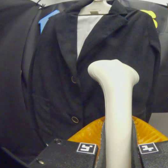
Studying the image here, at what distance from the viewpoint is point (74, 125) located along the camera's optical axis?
0.26 meters

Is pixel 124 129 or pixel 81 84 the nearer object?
pixel 124 129

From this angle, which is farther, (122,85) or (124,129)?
(122,85)

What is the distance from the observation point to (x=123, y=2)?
60.0 centimetres

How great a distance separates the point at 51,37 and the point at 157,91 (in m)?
0.78

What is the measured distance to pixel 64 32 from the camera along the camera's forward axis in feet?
0.89

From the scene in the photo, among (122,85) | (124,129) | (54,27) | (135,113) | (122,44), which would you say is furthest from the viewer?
(54,27)

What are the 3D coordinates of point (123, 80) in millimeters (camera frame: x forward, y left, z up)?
(131, -53, 5)

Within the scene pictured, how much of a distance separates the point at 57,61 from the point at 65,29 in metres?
0.12

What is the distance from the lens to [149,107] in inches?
8.91

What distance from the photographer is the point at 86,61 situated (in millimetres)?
260

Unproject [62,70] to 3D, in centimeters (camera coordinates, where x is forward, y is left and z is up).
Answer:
(27.1, 5.9, 3.9)

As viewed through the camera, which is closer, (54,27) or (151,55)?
(151,55)

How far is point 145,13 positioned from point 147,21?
0.05 metres

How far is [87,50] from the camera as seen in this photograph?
9.78 inches

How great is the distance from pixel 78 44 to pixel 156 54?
0.23 metres

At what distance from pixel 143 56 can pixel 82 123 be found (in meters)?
0.26

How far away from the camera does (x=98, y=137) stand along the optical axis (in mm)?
93

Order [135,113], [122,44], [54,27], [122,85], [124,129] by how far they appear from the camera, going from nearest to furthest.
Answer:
1. [124,129]
2. [122,85]
3. [135,113]
4. [122,44]
5. [54,27]

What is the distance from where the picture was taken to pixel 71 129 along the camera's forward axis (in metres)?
0.27

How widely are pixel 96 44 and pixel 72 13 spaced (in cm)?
18.1

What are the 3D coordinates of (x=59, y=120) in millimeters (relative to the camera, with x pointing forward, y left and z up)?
(278, 80, -119)

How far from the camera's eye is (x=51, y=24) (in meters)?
0.30
